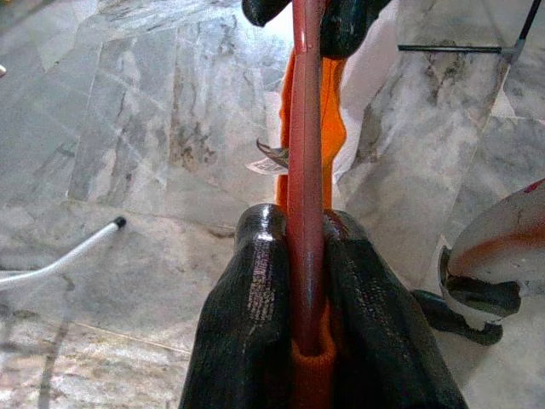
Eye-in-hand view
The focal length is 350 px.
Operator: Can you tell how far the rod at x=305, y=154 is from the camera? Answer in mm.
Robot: Its depth is about 85 mm.
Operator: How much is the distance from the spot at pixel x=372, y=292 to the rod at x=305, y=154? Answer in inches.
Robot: I get 1.5 in.
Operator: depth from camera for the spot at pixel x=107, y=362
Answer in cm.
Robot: Roughly 74.5 cm.
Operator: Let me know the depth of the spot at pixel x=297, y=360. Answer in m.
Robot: 0.062 m.
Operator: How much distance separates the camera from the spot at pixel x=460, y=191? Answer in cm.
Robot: It's about 85.0 cm away.
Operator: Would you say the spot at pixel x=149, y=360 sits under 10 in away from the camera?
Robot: no
